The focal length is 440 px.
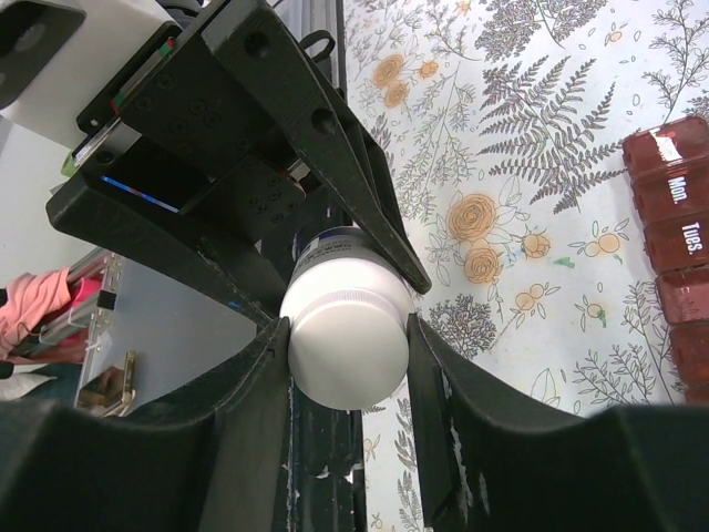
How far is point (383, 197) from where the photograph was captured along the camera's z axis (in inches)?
8.00

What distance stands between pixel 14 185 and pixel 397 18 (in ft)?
6.389

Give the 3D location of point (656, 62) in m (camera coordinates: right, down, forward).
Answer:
(0.195, -0.135, 0.279)

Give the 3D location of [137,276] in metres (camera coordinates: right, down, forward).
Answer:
(-0.349, 0.009, 0.696)

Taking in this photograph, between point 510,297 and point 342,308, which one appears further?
point 510,297

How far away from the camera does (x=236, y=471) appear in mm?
66

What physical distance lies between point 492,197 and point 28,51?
281 mm

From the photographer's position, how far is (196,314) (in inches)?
21.31

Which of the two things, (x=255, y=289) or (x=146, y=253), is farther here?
(x=255, y=289)

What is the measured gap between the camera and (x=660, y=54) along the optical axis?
0.279m

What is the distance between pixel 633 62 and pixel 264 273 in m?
0.281

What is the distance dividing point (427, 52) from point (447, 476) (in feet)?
1.422

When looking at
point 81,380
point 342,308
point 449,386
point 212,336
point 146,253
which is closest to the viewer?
point 449,386

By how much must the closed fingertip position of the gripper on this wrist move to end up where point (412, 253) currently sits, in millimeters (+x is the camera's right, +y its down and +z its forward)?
(25, -26, 29)

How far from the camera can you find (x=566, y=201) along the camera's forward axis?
0.287 m

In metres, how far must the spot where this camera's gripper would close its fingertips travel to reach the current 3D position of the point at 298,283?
0.024

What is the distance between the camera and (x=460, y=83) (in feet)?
1.253

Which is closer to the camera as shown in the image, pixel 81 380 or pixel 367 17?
pixel 367 17

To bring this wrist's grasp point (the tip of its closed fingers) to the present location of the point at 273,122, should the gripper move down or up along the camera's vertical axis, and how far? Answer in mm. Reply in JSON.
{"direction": "up", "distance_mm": 77}

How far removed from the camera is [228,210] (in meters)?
0.197

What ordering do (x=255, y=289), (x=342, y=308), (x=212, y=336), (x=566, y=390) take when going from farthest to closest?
(x=212, y=336)
(x=566, y=390)
(x=255, y=289)
(x=342, y=308)

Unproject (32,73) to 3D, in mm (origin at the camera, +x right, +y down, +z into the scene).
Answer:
(-100, -61, 134)

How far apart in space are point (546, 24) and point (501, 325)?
0.245 meters

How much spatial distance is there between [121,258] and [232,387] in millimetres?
787

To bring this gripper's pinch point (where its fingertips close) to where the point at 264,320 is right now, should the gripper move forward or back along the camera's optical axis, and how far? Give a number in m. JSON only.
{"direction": "forward", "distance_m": 0.031}

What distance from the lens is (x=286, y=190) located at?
0.673 ft

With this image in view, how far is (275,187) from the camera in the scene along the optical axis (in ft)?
0.657
